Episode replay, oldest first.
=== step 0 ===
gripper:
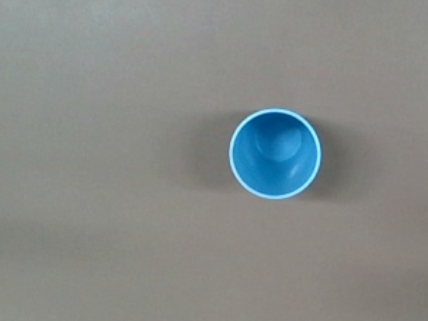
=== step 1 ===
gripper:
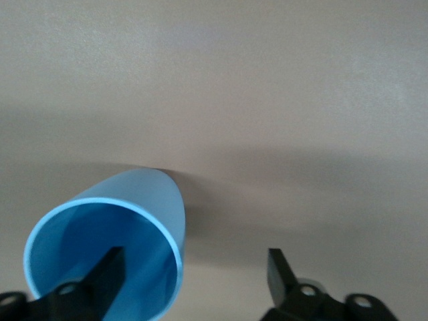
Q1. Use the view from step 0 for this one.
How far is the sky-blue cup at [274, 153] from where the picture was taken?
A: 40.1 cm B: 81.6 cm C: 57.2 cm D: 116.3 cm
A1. C: 57.2 cm

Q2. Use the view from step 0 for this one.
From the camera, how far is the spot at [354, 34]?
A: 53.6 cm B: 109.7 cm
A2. A: 53.6 cm

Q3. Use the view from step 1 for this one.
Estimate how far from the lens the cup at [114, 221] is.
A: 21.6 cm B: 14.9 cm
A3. A: 21.6 cm

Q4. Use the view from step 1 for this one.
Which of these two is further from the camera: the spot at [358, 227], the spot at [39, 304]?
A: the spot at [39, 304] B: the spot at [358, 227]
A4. B: the spot at [358, 227]

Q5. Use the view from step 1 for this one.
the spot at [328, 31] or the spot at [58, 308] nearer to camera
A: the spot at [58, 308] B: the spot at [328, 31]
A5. A: the spot at [58, 308]

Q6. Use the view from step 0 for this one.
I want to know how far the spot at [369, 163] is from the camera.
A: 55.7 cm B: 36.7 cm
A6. A: 55.7 cm

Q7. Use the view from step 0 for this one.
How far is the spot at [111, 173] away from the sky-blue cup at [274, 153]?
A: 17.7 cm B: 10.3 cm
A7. A: 17.7 cm

